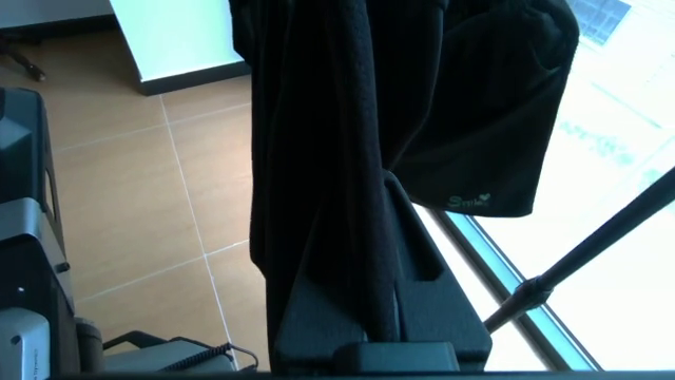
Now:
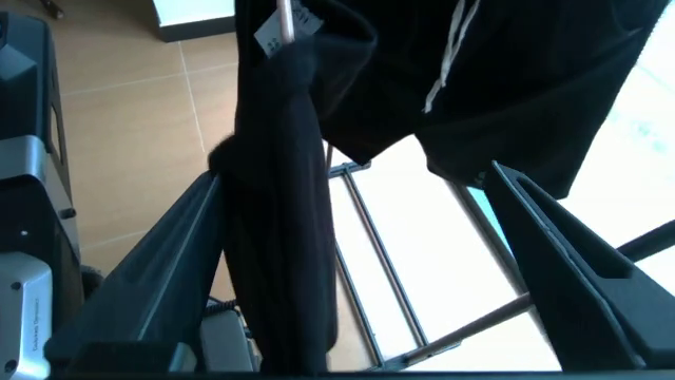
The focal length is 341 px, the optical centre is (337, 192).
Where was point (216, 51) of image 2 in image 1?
[197, 101]
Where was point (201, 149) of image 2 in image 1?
[186, 197]
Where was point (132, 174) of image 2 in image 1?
[117, 226]
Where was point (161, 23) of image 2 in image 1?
[143, 79]
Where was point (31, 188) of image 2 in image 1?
[28, 246]
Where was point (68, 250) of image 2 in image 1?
[63, 303]
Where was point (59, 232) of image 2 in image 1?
[55, 286]
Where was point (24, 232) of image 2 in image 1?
[21, 289]
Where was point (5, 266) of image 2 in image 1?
[4, 321]
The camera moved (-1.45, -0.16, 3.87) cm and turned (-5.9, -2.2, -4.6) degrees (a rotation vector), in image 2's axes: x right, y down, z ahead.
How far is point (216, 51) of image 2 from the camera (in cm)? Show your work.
Match in image 1: (197, 101)
Lens distortion: small
Corrected for the turn = (197, 101) rotated by (5.9, 2.2, 4.6) degrees = (217, 53)
Shift in y = 53 − 51 = 2 px, too small to triangulate
Depth ≈ 162.9 cm
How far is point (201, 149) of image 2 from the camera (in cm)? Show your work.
Match in image 1: (186, 197)
Lens distortion: small
Corrected for the turn = (186, 197) rotated by (5.9, 2.2, 4.6) degrees = (202, 151)
Shift in y = 151 − 149 = 2 px, too small to triangulate
Depth ≈ 134.8 cm
